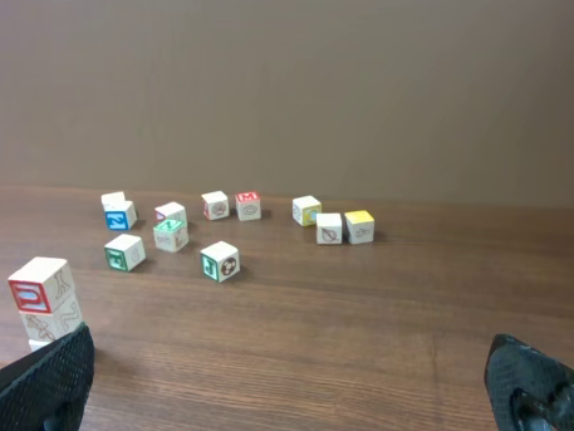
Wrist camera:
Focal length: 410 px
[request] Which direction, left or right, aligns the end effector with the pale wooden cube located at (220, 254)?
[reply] left
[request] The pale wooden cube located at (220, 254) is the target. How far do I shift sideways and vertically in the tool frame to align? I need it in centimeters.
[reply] left by 7.8, then down by 16.3
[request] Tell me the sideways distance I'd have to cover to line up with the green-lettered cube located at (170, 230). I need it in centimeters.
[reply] left by 14.8
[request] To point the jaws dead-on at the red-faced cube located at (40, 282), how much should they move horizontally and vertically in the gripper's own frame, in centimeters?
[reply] left by 18.3, then down by 10.3
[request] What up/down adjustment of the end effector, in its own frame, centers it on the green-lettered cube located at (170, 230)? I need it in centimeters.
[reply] down by 16.4
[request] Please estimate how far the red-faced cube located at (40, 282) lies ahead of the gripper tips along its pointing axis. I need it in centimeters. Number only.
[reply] 17.2
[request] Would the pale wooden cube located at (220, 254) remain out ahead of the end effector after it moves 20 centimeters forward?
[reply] yes
